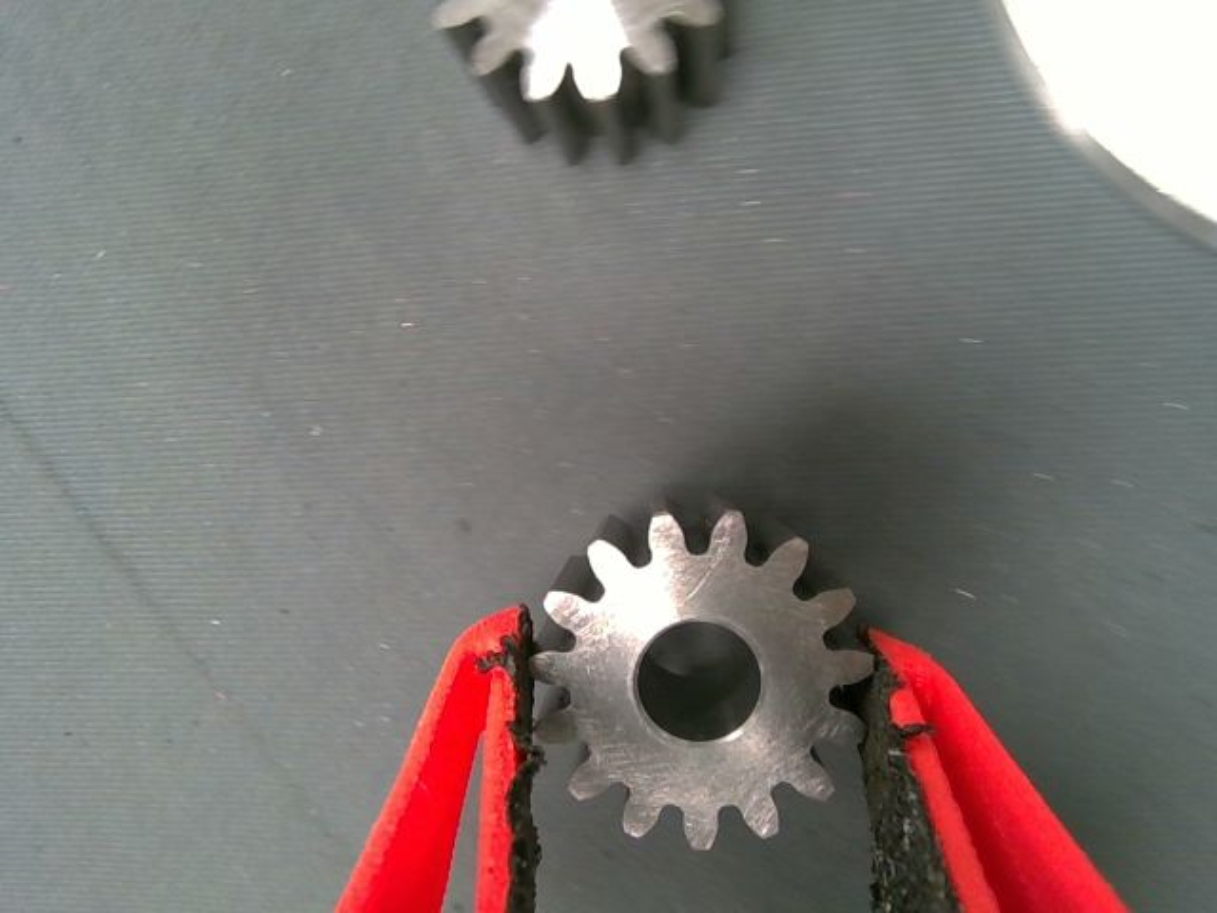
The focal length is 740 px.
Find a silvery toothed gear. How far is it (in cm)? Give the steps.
Location: (653, 740)
Opposite edges: (552, 684), (866, 675)
Size in pixels = √((866 - 552)² + (684 - 675)²) = 314 px
Real size ≈ 3.8 cm
Distance = focal length · real size / size in pixels = 740 · 3.8 / 314 = 9.0 cm
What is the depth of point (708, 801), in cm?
8.8
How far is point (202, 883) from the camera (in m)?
0.14
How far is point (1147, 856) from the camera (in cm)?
11.8
